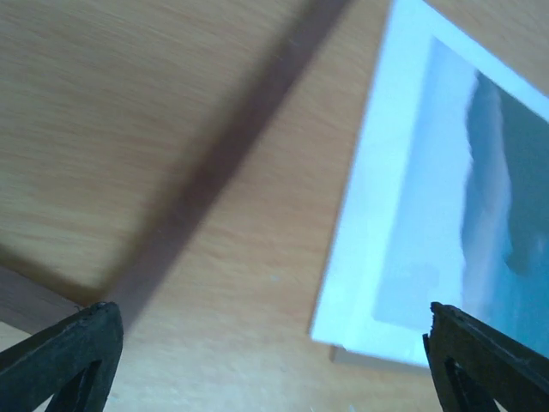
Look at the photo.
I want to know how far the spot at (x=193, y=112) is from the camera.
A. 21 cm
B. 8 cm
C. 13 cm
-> A
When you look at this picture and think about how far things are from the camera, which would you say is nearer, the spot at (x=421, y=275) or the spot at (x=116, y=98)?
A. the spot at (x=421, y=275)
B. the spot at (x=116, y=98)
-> B
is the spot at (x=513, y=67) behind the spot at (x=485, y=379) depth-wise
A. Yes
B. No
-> A
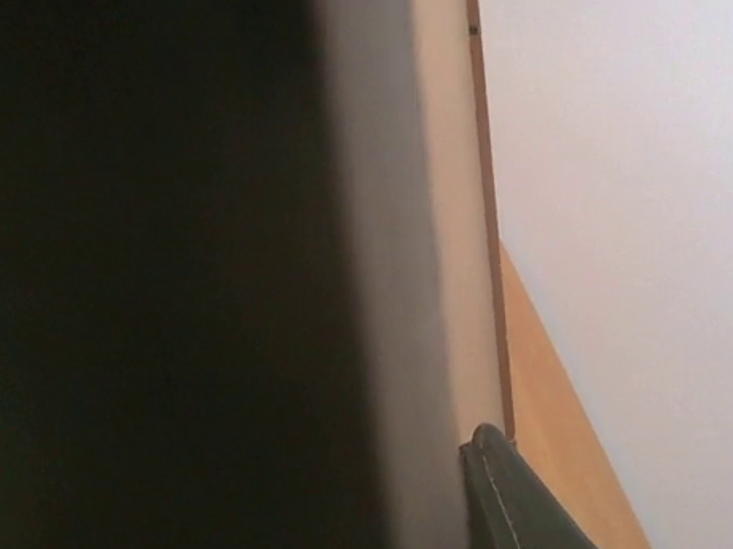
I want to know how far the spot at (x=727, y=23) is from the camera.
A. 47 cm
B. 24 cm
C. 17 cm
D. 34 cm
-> A
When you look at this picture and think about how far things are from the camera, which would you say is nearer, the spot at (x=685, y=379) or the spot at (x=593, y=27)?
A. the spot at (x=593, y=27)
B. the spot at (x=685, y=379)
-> A
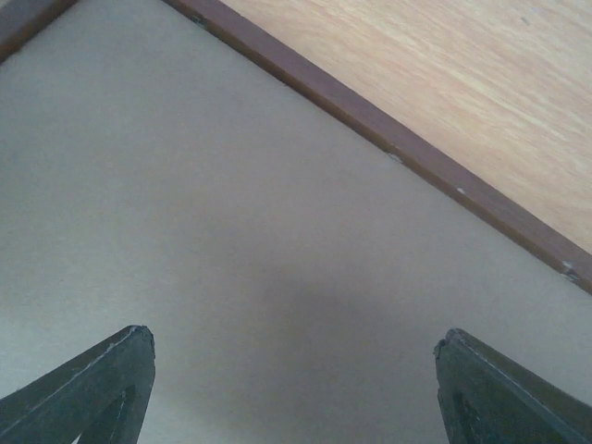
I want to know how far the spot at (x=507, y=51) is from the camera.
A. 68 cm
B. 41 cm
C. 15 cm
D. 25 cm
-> D
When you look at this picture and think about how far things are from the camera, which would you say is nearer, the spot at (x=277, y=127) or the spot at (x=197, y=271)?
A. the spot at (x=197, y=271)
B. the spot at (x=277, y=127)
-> A
